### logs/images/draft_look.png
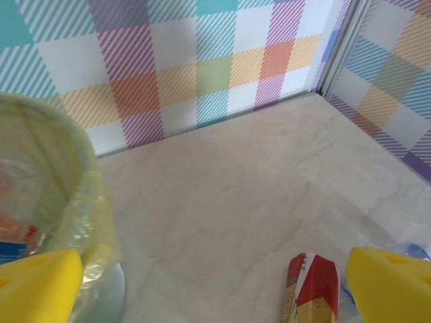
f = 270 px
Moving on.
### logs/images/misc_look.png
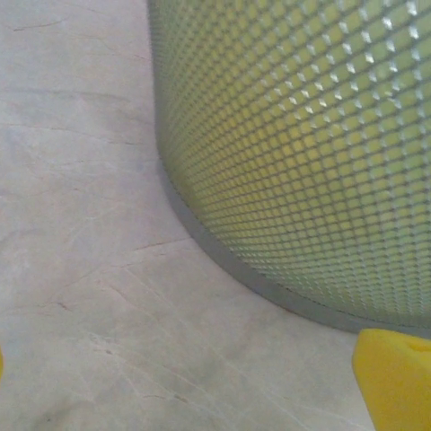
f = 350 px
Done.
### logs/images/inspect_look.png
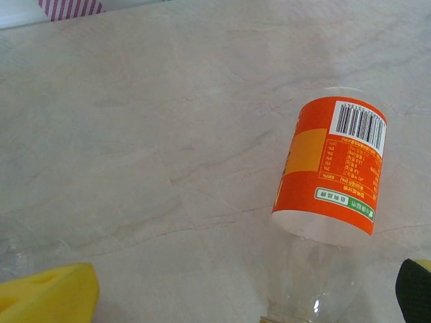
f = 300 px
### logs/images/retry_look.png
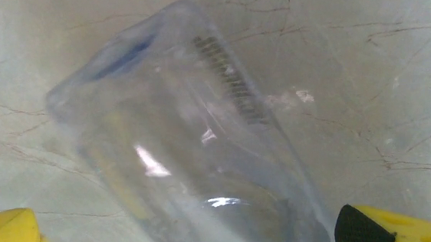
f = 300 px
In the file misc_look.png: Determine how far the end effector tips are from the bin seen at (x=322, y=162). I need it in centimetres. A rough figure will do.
Close to 6 cm.
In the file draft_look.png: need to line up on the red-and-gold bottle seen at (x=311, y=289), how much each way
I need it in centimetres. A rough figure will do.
14 cm right and 24 cm down, roughly.
